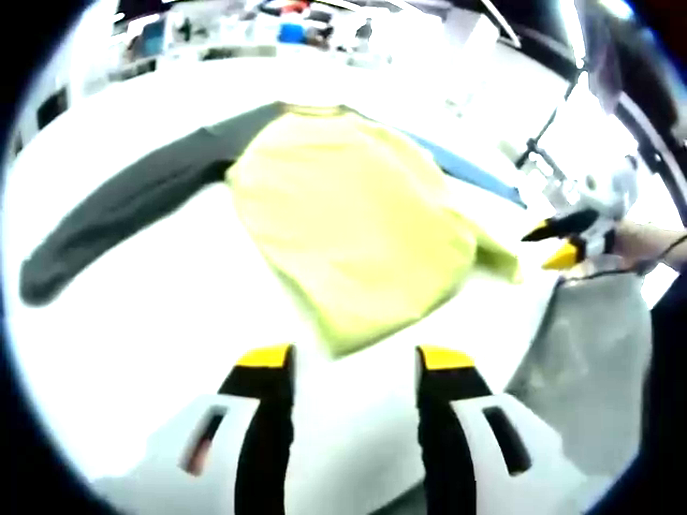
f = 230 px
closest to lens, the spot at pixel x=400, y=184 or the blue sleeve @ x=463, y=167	the spot at pixel x=400, y=184
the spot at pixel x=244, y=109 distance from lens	28 centimetres
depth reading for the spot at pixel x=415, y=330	16 centimetres
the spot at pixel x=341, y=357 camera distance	13 centimetres
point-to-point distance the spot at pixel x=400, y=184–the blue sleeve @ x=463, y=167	24 centimetres
